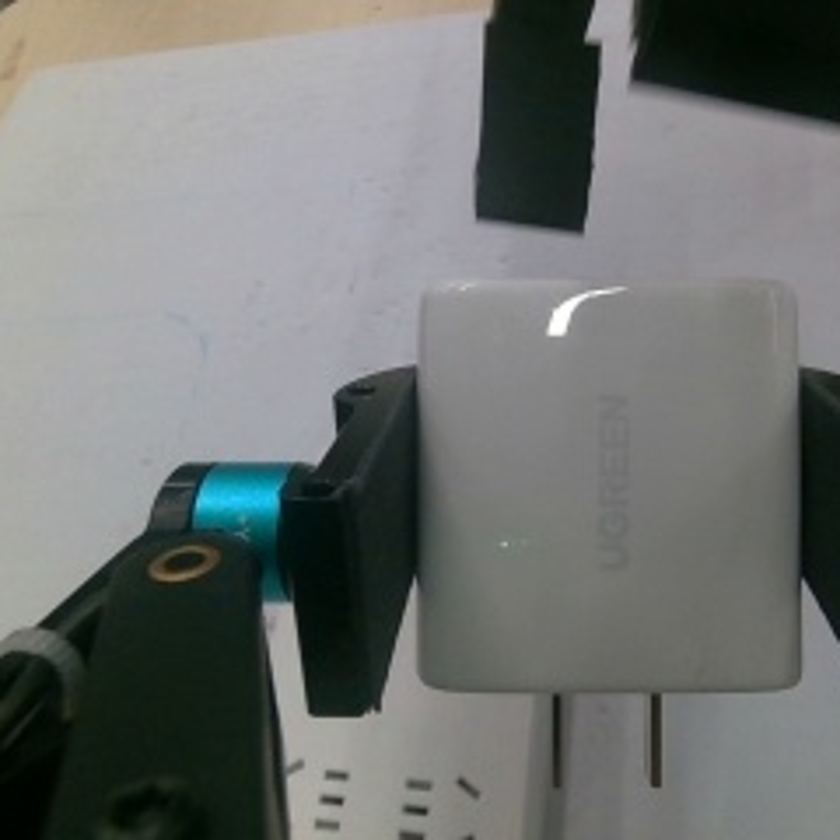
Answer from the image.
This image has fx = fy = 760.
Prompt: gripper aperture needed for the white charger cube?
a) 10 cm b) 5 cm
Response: b)

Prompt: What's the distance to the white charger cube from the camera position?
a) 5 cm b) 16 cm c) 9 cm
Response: c)

